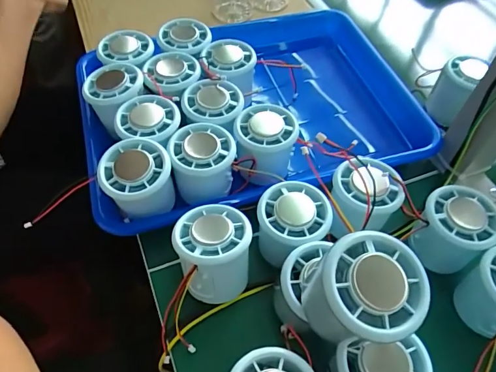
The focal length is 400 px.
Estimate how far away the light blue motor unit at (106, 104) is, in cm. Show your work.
Opposite edges: (138, 67), (104, 127)
True size ≈ 6.6 cm
Size in pixels = √((138 − 104)² + (127 − 67)²) = 69 px
Distance from the camera = focal length × true size ÷ size in pixels = 400 × 6.6 ÷ 69 = 38.3 cm
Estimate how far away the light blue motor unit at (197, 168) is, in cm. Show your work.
Opposite edges: (198, 122), (198, 203)
True size ≈ 7.1 cm
Size in pixels = 203 − 122 = 81 px
Distance from the camera = focal length × true size ÷ size in pixels = 400 × 7.1 ÷ 81 = 35.1 cm
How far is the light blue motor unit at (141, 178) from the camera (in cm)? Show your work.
Opposite edges: (136, 138), (136, 217)
True size ≈ 6.6 cm
Size in pixels = 217 − 138 = 79 px
Distance from the camera = focal length × true size ÷ size in pixels = 400 × 6.6 ÷ 79 = 33.4 cm
